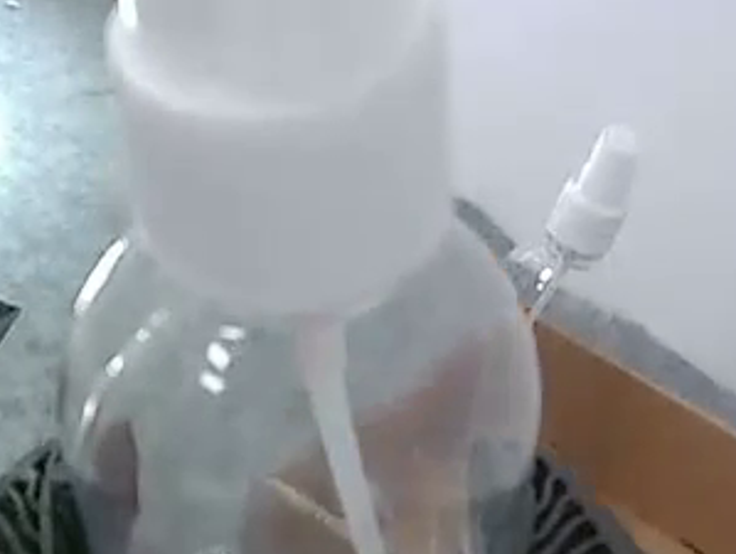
Input: At what distance from the camera does the point at (x=668, y=139) appear? Tell me briefly.
Output: 52.6 cm or so.
Input: Which is the more distant of the point at (x=52, y=193) and the point at (x=530, y=62)? Tell me briefly.
Output: The point at (x=530, y=62), by depth.
Input: Let me know the depth of the point at (x=532, y=84). Tell me briefly.
Output: Somewhere near 56.4 cm.
Input: Give me the depth of the point at (x=727, y=503). Tell me briefly.
Output: 43.4 cm, roughly.
Input: depth from camera for the point at (x=8, y=163)
Tell me briefly.
Output: Maybe 47.8 cm.
Input: What's the range from the camera to the point at (x=478, y=141)? Tell me briefly.
Output: About 60.3 cm.
Input: Let me check the distance from the point at (x=8, y=163) to the point at (x=478, y=141). Tell me briefly.
Output: About 25.1 cm apart.
Input: what's the real distance the point at (x=727, y=503) to the point at (x=532, y=84)
Tell me briefly.
Output: approx 23.2 cm
